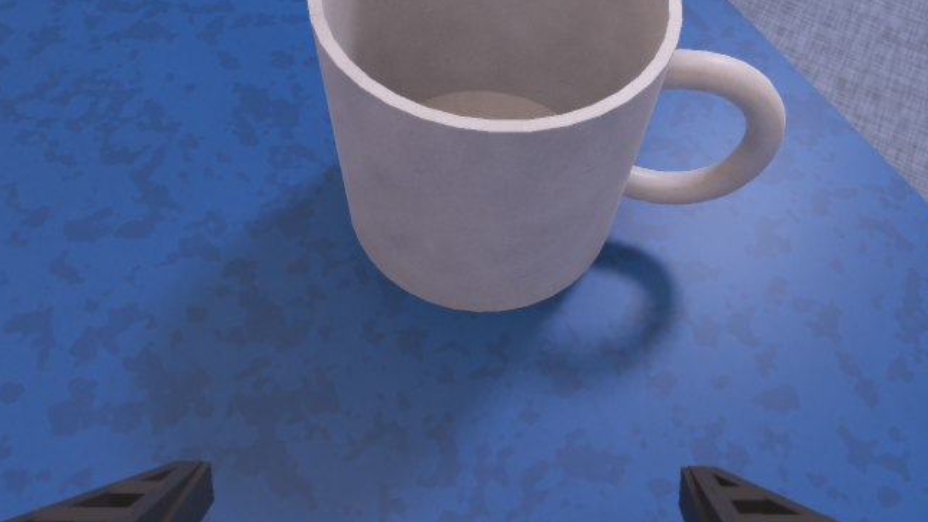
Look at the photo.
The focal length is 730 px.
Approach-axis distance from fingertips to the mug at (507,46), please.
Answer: 154 millimetres
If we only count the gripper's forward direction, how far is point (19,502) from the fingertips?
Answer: 63 millimetres
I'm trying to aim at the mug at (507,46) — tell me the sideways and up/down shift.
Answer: 7 millimetres right; 59 millimetres up
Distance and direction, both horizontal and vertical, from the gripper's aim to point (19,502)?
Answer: 113 millimetres left; 50 millimetres down
